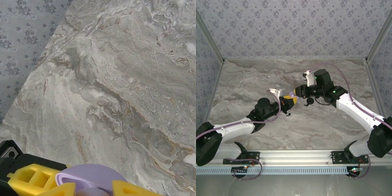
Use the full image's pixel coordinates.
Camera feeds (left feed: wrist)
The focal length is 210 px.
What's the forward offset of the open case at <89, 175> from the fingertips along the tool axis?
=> I'd say 0.012 m.
